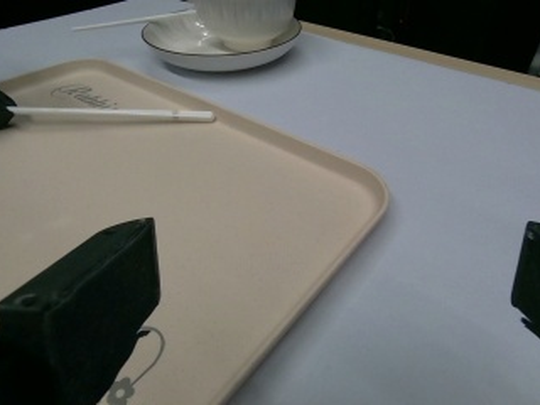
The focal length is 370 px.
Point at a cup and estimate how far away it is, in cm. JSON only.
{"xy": [245, 21], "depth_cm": 38.3}
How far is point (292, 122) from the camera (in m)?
0.317
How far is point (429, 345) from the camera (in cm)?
17.1
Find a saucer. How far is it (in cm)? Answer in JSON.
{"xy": [181, 41], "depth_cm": 42.8}
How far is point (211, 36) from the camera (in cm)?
43.6
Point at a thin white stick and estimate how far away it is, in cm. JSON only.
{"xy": [176, 115], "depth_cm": 31.1}
